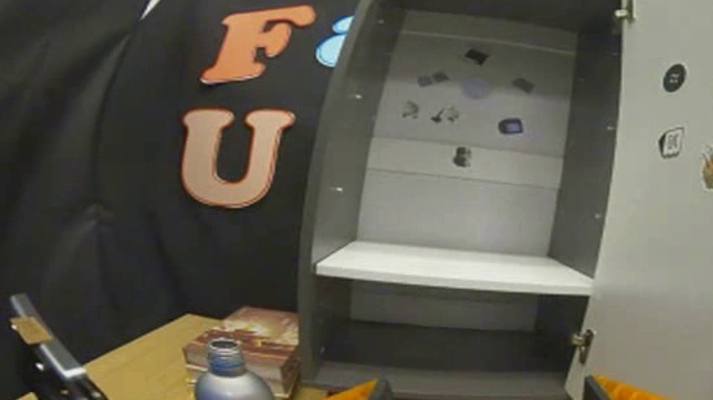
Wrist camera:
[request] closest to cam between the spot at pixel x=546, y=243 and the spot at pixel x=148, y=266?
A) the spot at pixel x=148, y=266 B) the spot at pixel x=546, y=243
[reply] B)
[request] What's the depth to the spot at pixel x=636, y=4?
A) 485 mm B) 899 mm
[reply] A)
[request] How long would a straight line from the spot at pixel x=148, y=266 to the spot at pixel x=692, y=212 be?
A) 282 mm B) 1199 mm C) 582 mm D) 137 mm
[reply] B)
